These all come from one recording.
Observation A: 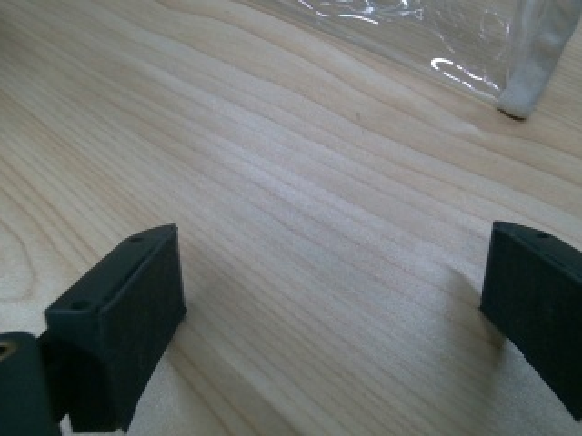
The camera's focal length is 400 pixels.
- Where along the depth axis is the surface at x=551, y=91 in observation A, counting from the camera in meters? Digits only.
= 0.141
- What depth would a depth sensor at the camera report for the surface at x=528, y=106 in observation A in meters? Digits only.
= 0.134
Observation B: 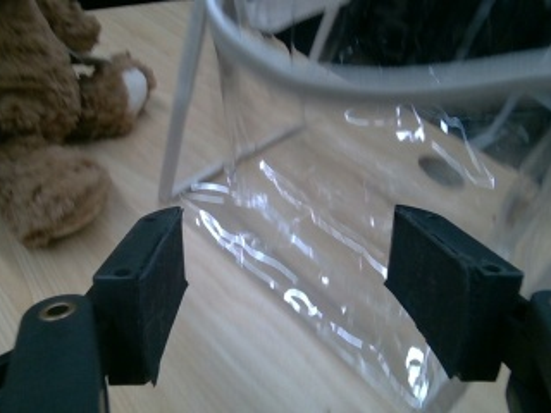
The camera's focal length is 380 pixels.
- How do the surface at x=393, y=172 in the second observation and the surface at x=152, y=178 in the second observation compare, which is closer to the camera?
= surface at x=152, y=178 in the second observation
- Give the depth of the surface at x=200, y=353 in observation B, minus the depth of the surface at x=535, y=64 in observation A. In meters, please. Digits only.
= 0.104
